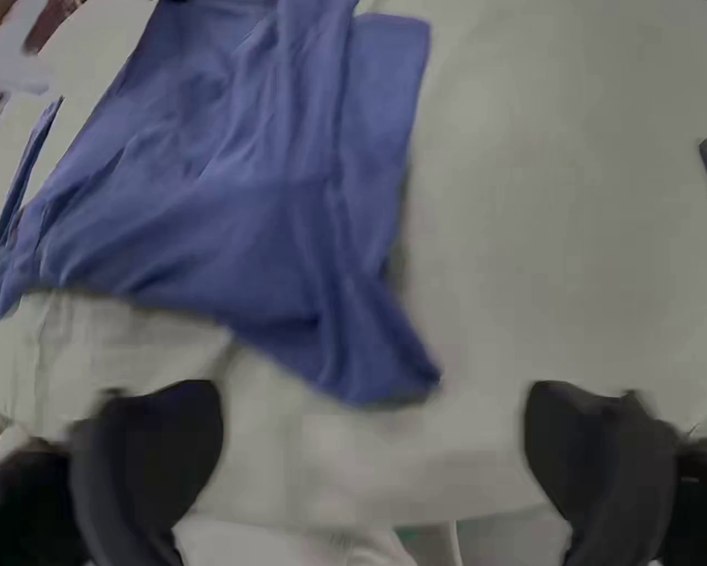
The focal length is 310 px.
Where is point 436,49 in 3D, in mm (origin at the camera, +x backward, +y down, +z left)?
(-172, -162, -57)

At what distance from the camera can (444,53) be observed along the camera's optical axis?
0.17m

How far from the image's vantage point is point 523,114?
0.501 feet

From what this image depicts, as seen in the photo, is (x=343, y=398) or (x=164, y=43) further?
(x=164, y=43)

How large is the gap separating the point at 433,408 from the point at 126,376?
18.8 cm

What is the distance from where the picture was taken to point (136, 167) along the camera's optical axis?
0.20m

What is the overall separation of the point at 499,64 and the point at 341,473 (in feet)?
0.88

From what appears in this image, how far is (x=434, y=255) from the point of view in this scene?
15.2 cm

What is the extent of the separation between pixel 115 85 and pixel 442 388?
1.427 feet

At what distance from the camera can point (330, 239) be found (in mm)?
159

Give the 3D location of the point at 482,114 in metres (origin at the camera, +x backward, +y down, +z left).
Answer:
(-0.158, -0.099, -0.077)

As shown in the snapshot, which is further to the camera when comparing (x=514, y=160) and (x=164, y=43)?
(x=164, y=43)

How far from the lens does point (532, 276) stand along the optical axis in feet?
0.46

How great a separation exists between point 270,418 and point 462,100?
0.705 feet

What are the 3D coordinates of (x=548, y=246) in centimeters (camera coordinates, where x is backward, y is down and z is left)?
(-14.2, -1.7, -10.1)

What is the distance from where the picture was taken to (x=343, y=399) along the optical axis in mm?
146

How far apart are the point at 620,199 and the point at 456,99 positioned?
4.73 inches

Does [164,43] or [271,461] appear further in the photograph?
[164,43]

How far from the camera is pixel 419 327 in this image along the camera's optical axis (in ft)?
0.49

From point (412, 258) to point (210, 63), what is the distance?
245 mm

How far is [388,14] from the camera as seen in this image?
18.6 centimetres
